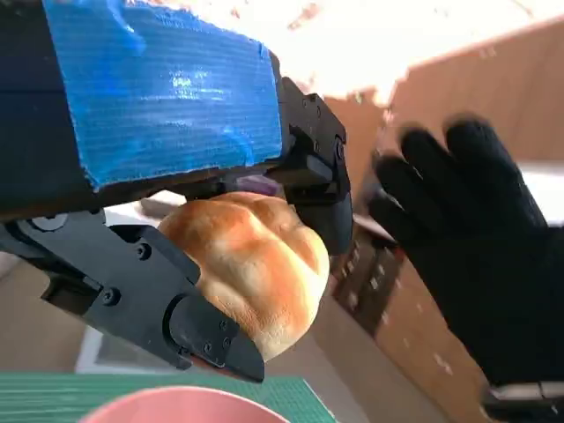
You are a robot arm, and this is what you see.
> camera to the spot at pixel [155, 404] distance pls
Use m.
0.272
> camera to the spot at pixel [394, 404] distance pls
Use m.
1.895
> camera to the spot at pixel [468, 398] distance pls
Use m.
1.851
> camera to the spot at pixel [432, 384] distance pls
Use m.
2.060
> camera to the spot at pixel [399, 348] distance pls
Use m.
2.352
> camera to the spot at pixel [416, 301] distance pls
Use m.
2.344
